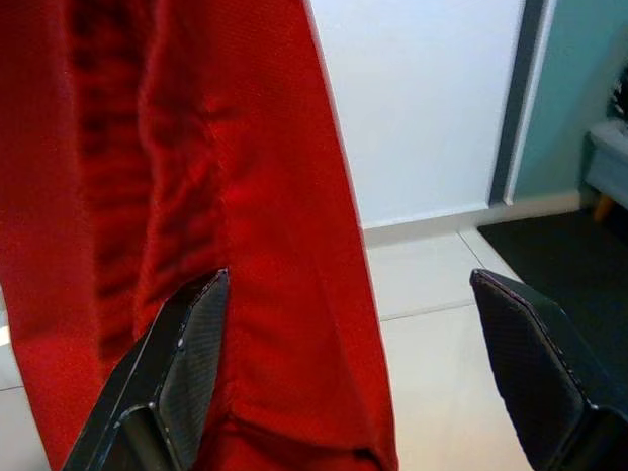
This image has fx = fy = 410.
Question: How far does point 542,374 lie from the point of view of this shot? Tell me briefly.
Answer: 3.1 inches.

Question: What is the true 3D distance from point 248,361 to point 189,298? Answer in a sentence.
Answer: I get 1.9 inches.

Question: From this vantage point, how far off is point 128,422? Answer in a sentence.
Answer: Its depth is about 2.6 inches.

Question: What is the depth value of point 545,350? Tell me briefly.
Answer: 3.0 inches.

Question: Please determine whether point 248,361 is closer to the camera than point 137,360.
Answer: no

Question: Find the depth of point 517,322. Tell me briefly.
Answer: Close to 3.4 inches.

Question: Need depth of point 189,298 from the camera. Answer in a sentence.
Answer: Its depth is about 3.5 inches.

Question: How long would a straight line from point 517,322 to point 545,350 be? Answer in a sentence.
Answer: That's roughly 0.4 inches.

